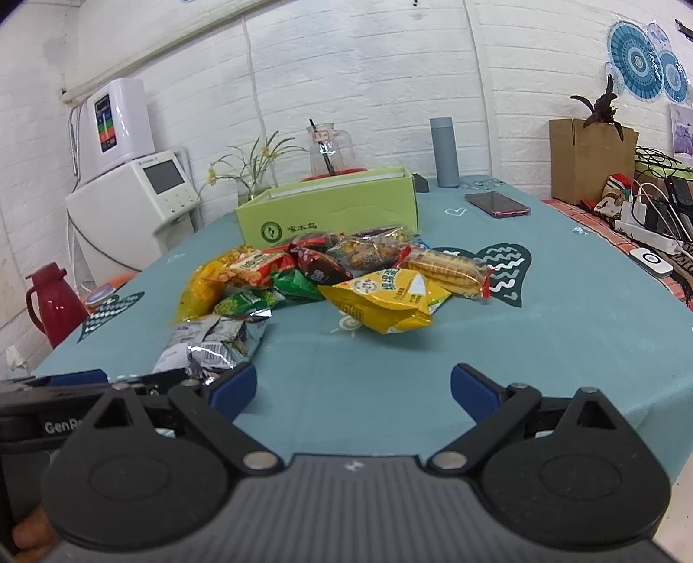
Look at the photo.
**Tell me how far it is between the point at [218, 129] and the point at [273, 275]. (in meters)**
Looks like 0.80 m.

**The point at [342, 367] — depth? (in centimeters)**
It's roughly 25 cm from the lens.

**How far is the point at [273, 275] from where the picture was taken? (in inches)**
14 in, roughly.

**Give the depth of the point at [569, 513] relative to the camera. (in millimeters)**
The depth is 34 mm.

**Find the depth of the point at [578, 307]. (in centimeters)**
That's 26 cm.

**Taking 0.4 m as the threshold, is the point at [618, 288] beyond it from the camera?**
No.

